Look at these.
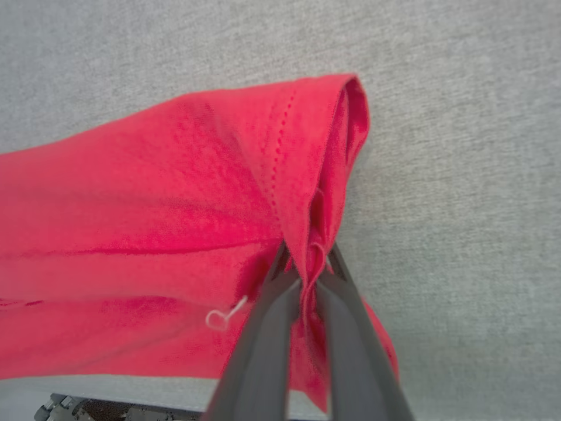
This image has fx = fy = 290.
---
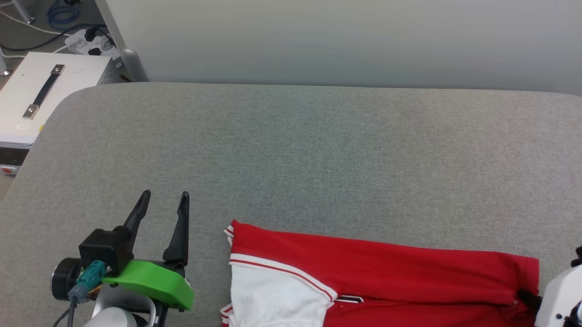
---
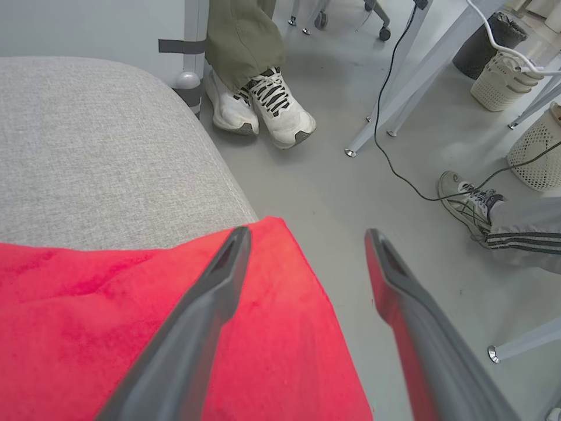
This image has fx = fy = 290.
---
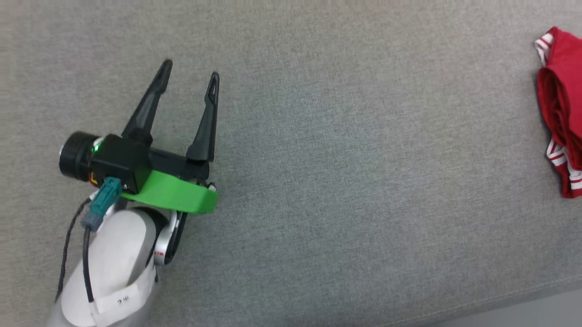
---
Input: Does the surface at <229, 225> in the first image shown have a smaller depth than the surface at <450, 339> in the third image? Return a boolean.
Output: False
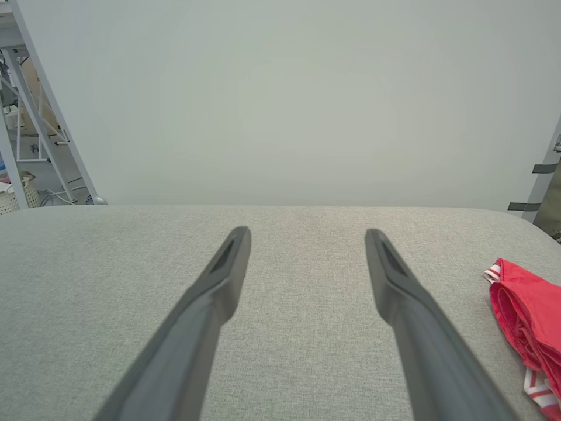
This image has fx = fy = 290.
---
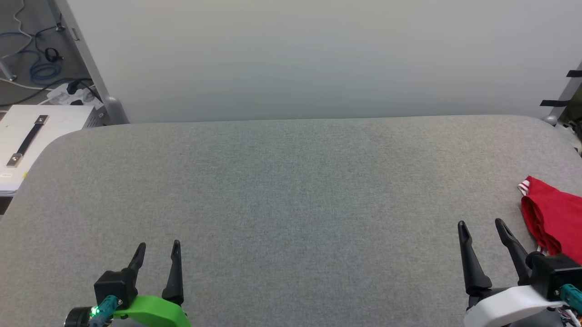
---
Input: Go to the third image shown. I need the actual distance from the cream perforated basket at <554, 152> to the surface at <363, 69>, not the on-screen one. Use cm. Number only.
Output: 80.8
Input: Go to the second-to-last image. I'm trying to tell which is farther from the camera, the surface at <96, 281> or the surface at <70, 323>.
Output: surface at <96, 281>
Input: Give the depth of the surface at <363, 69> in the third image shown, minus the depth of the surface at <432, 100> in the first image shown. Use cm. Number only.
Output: 110.2
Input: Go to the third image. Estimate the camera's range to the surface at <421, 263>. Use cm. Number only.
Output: 74.3
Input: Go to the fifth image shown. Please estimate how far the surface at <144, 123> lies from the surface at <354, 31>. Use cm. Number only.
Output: 54.4
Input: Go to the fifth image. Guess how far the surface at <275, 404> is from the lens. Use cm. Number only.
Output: 23.6
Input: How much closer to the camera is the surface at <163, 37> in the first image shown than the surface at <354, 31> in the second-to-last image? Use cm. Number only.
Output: 39.0
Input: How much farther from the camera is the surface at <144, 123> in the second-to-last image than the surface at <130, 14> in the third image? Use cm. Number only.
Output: 36.8
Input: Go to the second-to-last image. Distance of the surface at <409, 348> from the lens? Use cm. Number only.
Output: 6.8
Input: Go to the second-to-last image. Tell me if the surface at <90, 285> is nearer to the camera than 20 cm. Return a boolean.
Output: False
